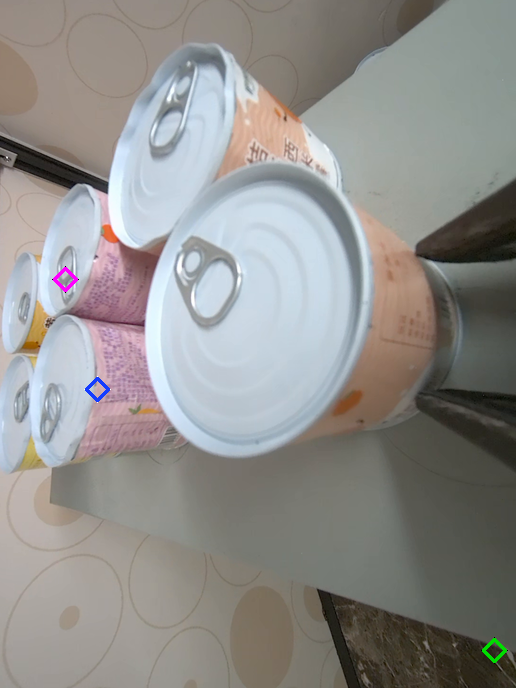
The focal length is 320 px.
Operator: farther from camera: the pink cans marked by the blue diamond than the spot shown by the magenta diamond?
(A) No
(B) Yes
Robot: (A) No
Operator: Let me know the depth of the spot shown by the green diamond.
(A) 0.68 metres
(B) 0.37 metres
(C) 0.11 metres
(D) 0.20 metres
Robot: (B) 0.37 metres
